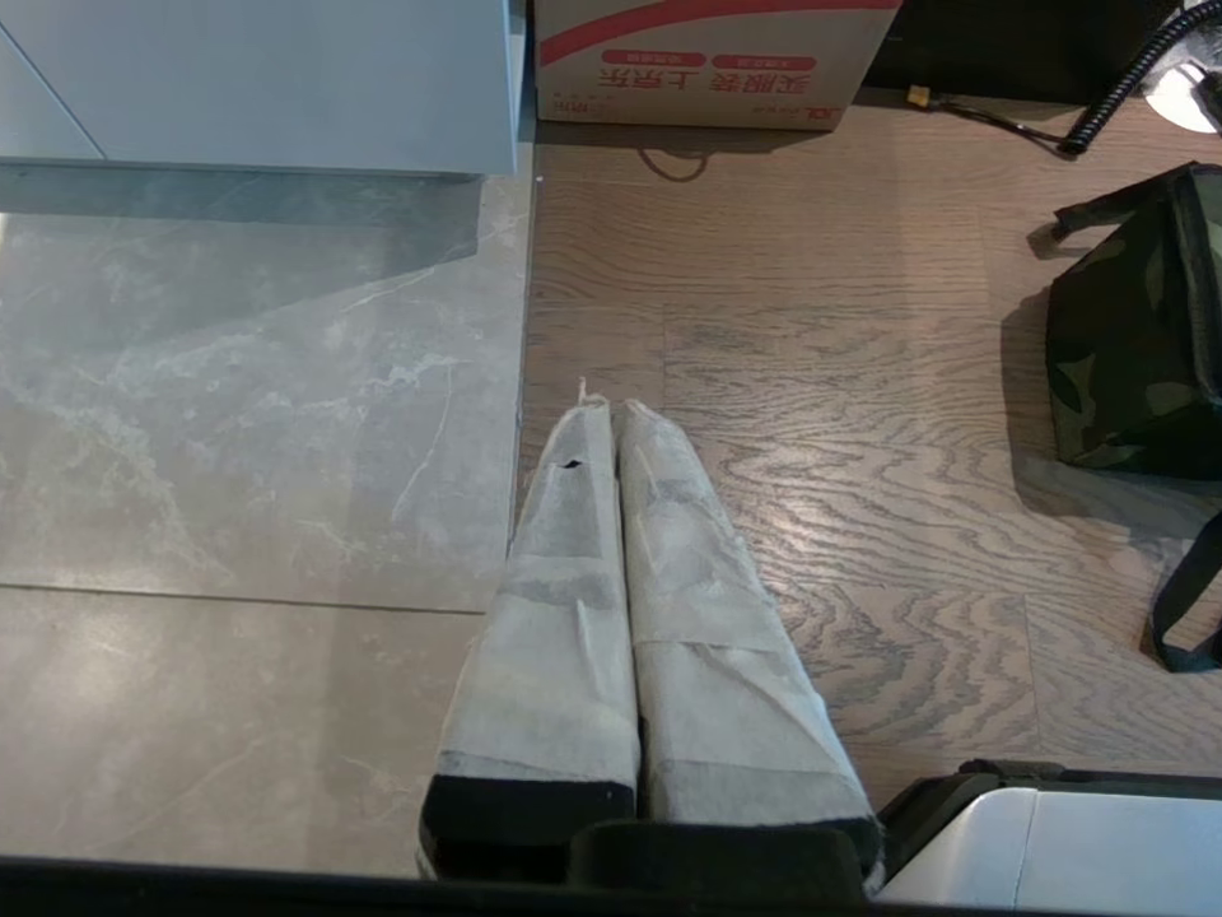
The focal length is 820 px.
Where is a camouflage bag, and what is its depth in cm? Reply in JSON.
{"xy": [1221, 320], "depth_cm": 56.1}
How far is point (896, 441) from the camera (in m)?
0.728
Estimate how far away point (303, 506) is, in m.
0.714
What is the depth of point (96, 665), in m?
0.677
